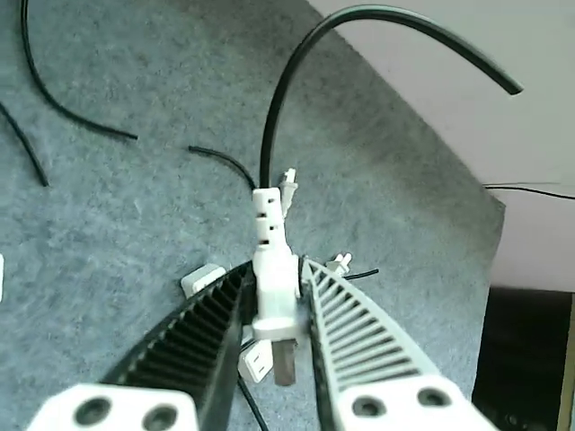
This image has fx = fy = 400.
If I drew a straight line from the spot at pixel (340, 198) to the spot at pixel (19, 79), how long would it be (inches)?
11.8 in
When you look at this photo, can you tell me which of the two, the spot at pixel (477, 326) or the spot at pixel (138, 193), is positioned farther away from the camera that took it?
The spot at pixel (477, 326)
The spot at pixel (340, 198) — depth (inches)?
17.3 in
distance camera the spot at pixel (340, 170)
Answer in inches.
17.4 in
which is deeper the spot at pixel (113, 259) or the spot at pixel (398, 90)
The spot at pixel (398, 90)
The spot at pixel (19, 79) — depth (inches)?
10.1 in
